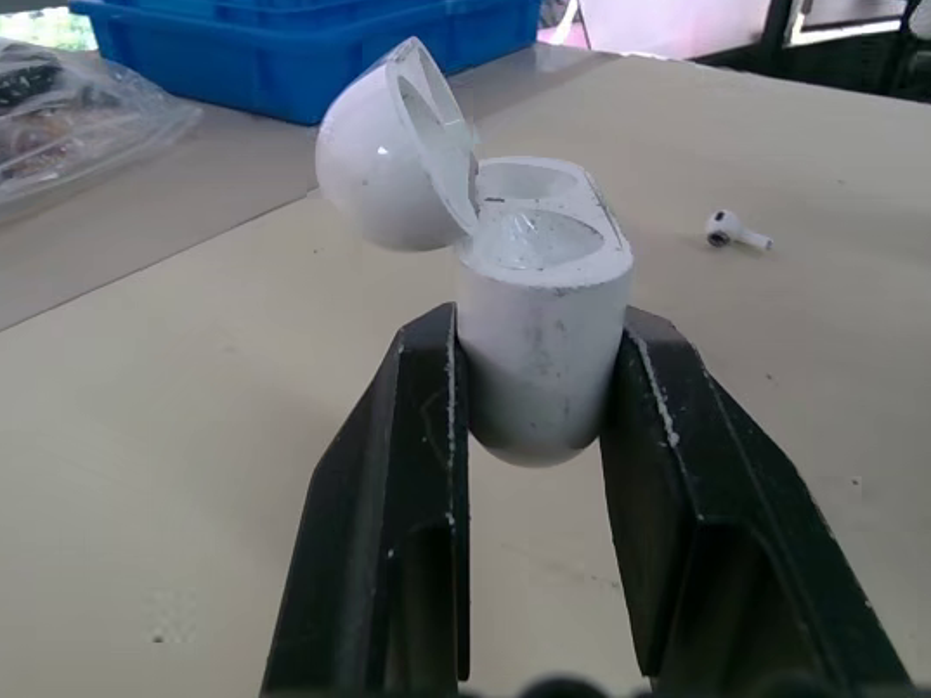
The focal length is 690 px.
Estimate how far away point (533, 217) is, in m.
0.081
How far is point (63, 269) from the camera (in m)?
0.266
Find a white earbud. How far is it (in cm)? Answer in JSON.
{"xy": [725, 229], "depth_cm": 30.2}
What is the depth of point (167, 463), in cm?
18.0
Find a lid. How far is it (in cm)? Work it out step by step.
Position in the image: (394, 148)
Edge pixels: (352, 84), (448, 243)
Span in pixels = sqrt((448 - 352)^2 + (243 - 84)^2) = 186 px
Physical span ≈ 2.1 cm
Depth = focal length * physical span / span in pixels = 690 * 2.1 / 186 = 7.8 cm
